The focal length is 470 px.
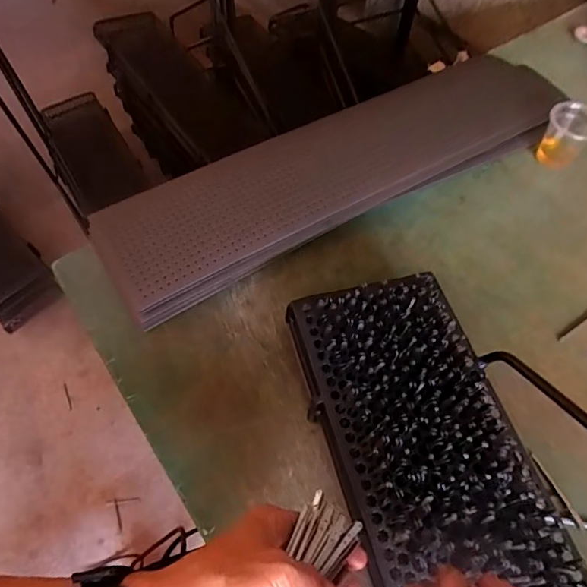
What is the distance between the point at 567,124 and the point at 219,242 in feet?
1.567

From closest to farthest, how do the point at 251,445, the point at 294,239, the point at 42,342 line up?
the point at 251,445 → the point at 294,239 → the point at 42,342

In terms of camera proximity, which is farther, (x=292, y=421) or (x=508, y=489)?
(x=292, y=421)

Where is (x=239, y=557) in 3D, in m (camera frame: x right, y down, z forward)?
(-0.031, 0.151, 0.269)

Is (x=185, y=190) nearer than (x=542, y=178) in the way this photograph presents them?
Yes

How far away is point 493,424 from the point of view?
364mm

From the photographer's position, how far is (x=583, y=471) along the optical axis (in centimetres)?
42.7

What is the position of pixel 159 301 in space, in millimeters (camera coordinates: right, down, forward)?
(-134, 8, 467)

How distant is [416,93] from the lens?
2.081 ft

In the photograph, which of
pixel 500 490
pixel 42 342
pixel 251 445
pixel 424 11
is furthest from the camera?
pixel 424 11

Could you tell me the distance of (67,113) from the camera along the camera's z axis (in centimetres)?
131.2

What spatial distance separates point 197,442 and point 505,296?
0.363m

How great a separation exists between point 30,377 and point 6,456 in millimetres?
168

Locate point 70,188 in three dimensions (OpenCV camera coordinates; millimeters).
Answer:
(-490, -230, 1032)

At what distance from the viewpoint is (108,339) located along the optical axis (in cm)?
46.7

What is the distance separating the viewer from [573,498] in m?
0.413

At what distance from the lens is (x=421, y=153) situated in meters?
0.579

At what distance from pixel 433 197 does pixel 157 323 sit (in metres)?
0.369

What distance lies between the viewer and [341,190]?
0.545 meters

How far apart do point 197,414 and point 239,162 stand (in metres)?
0.293

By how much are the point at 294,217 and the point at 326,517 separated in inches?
12.26

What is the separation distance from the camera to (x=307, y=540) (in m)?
0.316

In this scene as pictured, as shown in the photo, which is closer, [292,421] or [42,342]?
[292,421]
